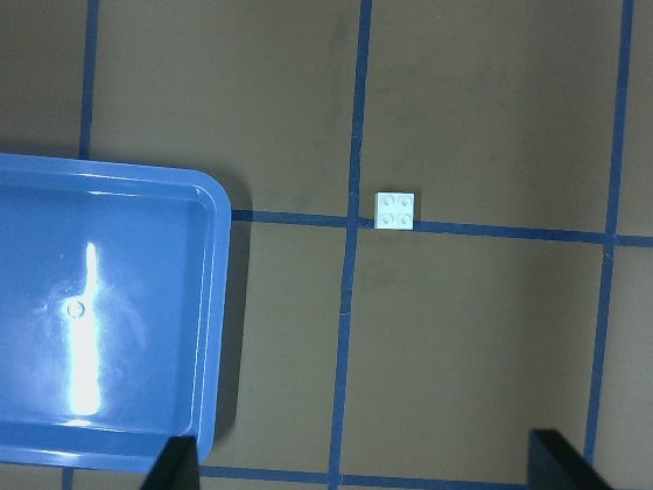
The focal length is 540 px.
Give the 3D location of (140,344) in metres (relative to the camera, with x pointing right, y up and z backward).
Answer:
(-0.170, -0.091, -0.490)

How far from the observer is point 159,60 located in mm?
482

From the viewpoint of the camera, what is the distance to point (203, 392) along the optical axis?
465mm

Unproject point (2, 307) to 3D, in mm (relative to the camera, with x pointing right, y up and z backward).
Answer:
(-293, -57, -484)

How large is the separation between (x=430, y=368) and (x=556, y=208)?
187 mm

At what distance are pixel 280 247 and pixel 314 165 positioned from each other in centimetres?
8.1

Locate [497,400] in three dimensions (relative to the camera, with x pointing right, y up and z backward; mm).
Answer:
(160, -146, -506)

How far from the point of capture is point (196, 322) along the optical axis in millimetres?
491

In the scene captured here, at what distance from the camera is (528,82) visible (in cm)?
49.4

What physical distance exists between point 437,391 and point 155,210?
1.009 feet

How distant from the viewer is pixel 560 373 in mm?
507

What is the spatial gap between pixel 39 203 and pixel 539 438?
47.2 cm

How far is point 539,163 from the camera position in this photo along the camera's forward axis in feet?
1.632

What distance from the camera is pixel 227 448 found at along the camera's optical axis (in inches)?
19.63

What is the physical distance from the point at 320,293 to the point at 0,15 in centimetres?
37.6

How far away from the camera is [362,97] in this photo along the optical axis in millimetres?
489

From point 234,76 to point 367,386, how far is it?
1.007 feet

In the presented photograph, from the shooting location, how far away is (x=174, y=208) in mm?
486
